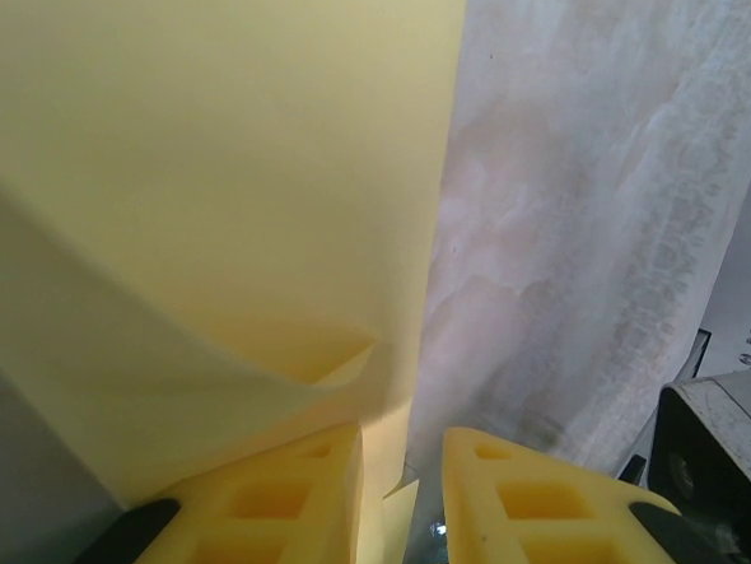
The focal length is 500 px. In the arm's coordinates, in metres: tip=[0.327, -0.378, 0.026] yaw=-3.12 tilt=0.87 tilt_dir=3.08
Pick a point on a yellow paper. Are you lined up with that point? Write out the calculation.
Yellow paper: at (224, 125)
Where the gripper would land if lowered vertically: (368, 425)
Offset right in the image ≈ -0.020 m
Offset up in the image ≈ 0.062 m
Image right, in the arm's axes = (cos(yaw), sin(yaw)) = (cos(-3.12), sin(-3.12)) = (-1.000, -0.022)
Image up, in the arm's axes = (-sin(yaw), cos(yaw)) = (0.022, -1.000)
Move = offset right · image right + offset up · image up = -0.020 · (-1.000, -0.022) + 0.062 · (0.022, -1.000) = (0.021, -0.062) m
Goal = tip + move = (0.327, -0.378) + (0.021, -0.062) = (0.348, -0.440) m
Distance to move = √(0.021² + (-0.062)²) = 0.065 m
Lined up (within 0.02 m)? 0.065 ≥ 0.02, so no
